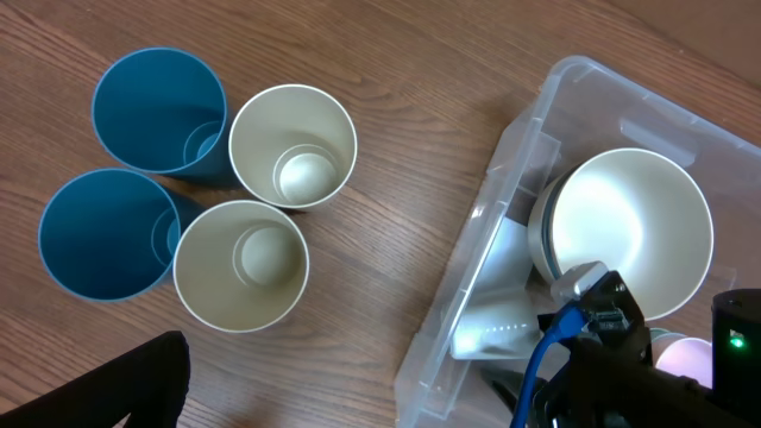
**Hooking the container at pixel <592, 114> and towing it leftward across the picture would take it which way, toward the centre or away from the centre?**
toward the centre

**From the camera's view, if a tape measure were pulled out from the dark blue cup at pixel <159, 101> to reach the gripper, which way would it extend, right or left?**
right

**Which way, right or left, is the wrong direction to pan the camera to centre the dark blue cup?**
right

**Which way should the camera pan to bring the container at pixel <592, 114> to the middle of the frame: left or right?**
right

